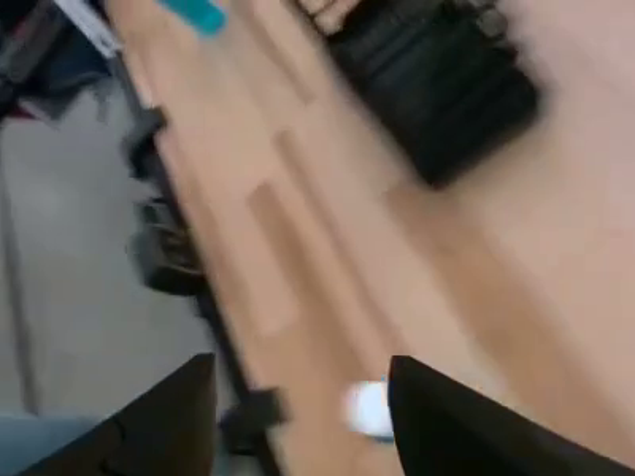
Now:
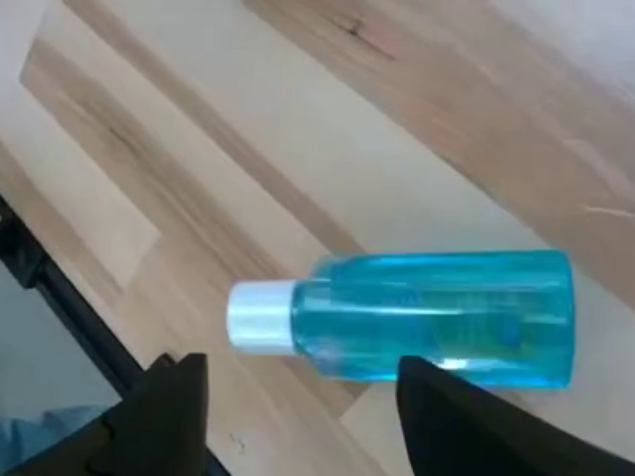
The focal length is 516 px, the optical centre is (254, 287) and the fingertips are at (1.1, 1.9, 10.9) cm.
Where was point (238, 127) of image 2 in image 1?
[368, 278]
